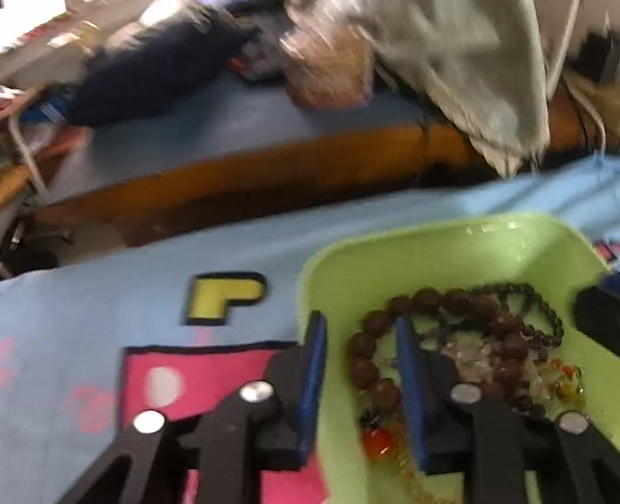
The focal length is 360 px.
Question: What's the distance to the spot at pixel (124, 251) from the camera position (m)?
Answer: about 0.277 meters

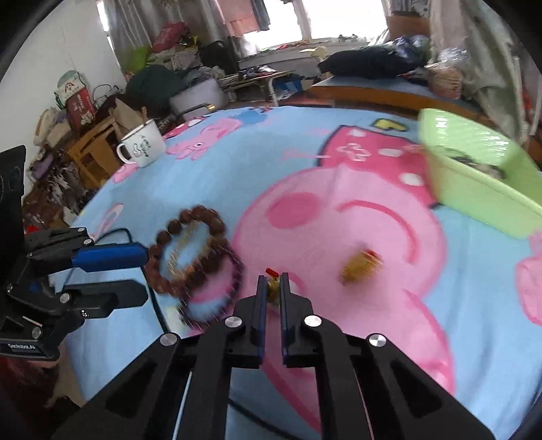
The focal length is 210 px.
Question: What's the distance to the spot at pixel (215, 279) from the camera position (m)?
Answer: about 0.155 meters

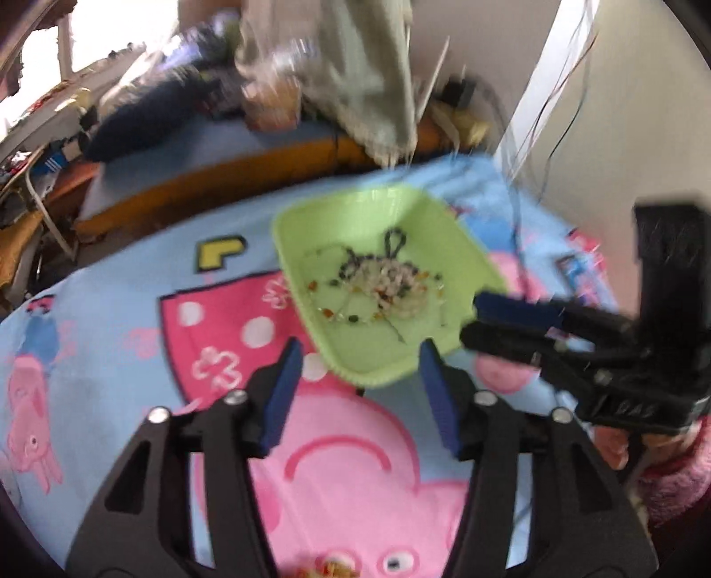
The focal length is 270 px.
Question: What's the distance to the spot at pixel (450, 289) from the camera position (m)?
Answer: about 0.271 meters

